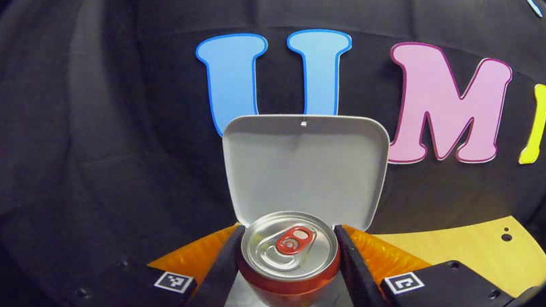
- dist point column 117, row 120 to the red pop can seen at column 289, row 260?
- Approximately 0.661 meters.
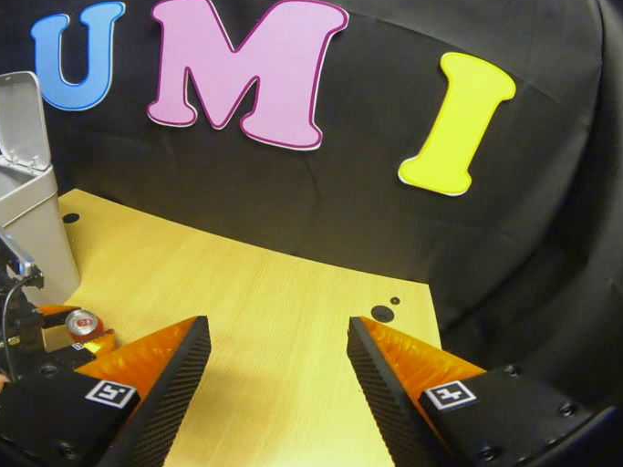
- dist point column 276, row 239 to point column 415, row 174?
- Approximately 0.349 meters.
